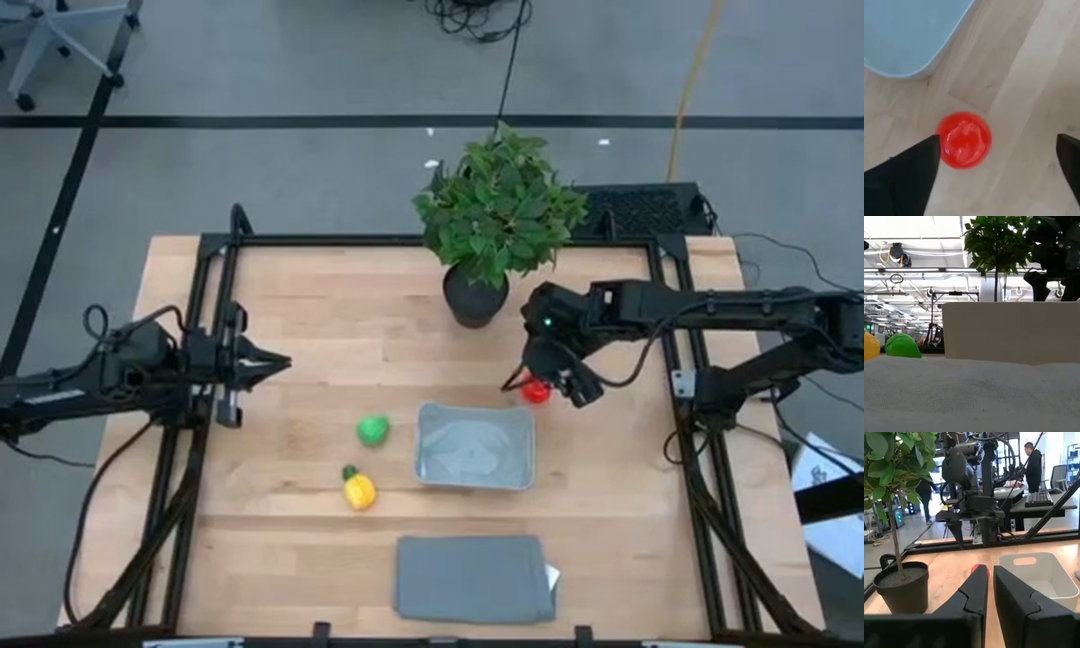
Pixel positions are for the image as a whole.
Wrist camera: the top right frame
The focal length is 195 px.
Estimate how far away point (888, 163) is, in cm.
7.0
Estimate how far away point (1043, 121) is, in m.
0.214
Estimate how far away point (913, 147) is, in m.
0.085
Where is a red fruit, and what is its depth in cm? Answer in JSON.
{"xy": [963, 140], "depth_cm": 16.7}
